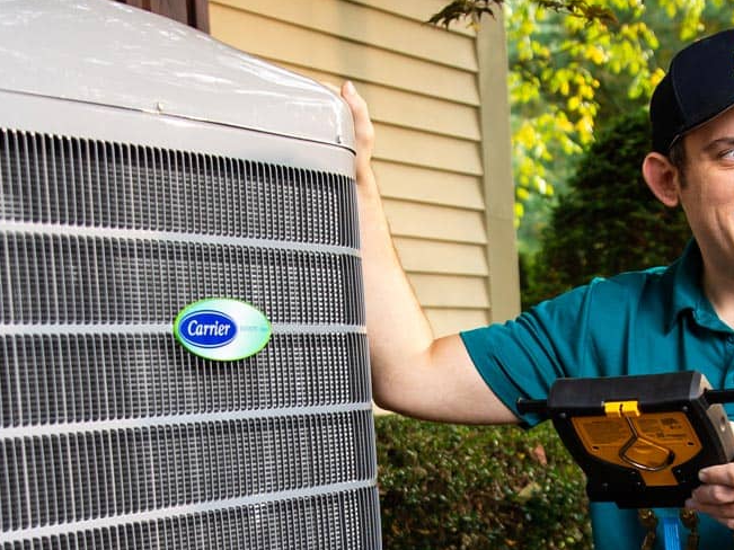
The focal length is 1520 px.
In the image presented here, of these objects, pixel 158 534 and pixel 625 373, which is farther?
pixel 625 373

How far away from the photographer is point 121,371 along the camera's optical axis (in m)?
1.62

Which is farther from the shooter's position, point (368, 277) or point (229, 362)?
point (368, 277)

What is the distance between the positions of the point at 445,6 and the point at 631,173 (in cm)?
601

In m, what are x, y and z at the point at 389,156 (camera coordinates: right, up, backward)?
(0.08, 0.45, -5.77)

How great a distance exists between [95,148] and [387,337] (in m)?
0.87

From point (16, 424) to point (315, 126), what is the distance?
0.58 metres

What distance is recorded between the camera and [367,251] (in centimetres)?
236

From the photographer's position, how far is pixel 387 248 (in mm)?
2361

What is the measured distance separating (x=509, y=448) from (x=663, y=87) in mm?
2493

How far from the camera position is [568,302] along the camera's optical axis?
251 centimetres

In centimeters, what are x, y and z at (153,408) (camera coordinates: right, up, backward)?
(-23, -15, -166)

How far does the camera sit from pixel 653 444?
1.83m

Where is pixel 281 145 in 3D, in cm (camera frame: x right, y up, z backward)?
(-10, 16, -184)

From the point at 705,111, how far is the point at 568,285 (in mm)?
10701

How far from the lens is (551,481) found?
4.33 metres

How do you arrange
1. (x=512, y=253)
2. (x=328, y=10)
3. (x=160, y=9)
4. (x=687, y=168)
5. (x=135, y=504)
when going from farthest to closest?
(x=512, y=253)
(x=328, y=10)
(x=160, y=9)
(x=687, y=168)
(x=135, y=504)

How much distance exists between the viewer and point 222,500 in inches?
68.4

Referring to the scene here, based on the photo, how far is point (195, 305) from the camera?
169 cm

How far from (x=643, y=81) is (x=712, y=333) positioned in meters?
9.37

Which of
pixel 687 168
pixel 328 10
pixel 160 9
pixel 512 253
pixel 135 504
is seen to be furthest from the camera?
pixel 512 253

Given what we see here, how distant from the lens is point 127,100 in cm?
164

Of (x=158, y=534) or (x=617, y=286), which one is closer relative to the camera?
(x=158, y=534)
